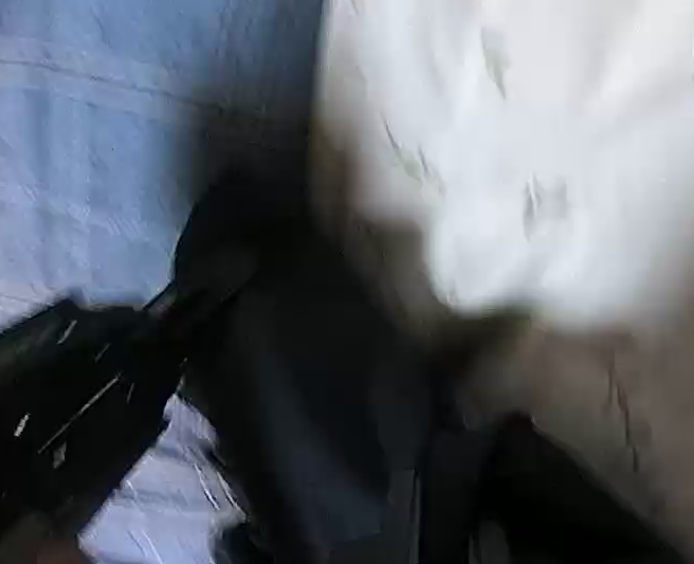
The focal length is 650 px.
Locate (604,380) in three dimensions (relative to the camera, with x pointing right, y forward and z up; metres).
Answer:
(0.056, 0.134, -0.021)

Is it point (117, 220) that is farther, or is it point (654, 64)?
point (117, 220)

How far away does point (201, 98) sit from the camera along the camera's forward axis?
29.2 cm

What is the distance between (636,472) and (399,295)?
12.3 cm

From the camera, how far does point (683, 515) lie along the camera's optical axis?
110 millimetres

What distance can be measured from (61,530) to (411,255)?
0.494 ft

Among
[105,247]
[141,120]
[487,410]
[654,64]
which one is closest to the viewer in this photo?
[654,64]

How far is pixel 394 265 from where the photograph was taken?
236 millimetres

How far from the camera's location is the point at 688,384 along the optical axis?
4.31 inches

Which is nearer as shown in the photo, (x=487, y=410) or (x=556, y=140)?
(x=556, y=140)

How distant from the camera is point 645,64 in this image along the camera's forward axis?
113mm

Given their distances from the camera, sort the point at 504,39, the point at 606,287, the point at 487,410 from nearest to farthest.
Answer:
1. the point at 606,287
2. the point at 504,39
3. the point at 487,410

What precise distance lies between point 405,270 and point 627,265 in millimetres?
109

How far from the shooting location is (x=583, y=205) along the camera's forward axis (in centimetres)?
13.6

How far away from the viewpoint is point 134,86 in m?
0.292

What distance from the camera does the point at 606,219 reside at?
129 millimetres

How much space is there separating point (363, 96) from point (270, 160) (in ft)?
0.275

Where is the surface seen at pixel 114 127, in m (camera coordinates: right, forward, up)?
(-0.119, 0.307, 0.078)

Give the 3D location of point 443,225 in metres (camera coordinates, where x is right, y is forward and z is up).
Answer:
(0.029, 0.197, 0.017)

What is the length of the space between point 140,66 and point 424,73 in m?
0.158

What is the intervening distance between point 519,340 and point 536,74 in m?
0.068

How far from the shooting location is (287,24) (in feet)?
0.865
